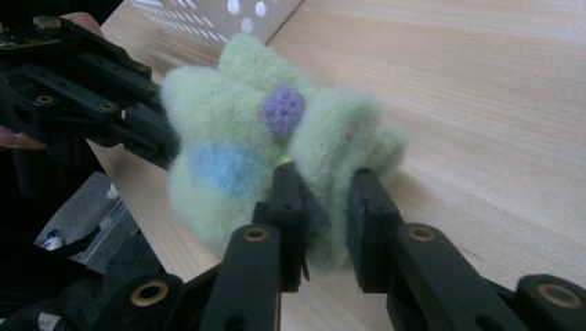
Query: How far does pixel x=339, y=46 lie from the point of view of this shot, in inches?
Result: Roughly 7.2 inches from the viewpoint.
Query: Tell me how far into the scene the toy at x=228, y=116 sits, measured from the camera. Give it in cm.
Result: 9.6 centimetres.
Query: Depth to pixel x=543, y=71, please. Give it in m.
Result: Close to 0.119 metres.
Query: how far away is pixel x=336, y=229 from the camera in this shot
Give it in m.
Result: Roughly 0.090 metres.
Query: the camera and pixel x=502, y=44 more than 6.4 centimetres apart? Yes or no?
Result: Yes
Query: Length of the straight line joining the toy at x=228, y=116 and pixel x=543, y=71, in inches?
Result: Just about 4.9 inches.
